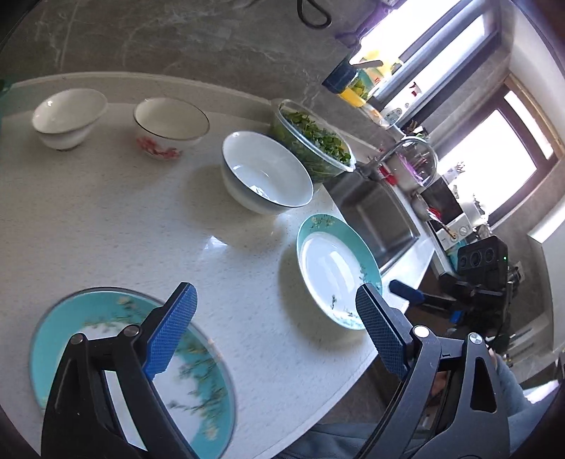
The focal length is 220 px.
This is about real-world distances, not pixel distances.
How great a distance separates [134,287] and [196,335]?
0.261 feet

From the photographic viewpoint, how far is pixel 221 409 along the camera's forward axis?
6.36 inches

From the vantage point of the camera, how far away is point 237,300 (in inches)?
9.68

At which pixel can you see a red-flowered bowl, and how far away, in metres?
(170, 127), 0.325 metres

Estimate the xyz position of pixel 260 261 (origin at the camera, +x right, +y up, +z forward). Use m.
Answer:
(-0.021, -0.038, 0.297)

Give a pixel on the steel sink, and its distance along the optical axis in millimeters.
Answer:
(378, 219), 1189 millimeters

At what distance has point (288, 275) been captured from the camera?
0.313 metres

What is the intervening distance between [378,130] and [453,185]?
85.6 cm

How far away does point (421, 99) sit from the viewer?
962mm

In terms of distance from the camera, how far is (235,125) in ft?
1.498

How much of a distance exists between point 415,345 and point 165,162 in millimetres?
347

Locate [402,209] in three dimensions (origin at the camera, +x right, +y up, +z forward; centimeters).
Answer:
(71.5, 13.5, 107.9)

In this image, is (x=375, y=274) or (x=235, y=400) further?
(x=375, y=274)

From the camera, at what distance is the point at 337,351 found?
0.942 ft

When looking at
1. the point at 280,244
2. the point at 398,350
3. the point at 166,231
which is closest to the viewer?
the point at 398,350

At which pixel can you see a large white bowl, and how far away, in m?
(268, 173), 0.406 m

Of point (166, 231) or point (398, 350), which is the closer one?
point (398, 350)

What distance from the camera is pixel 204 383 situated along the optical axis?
0.173 m

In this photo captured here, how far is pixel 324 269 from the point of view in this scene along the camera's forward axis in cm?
36.6

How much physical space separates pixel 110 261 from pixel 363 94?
37.52 inches
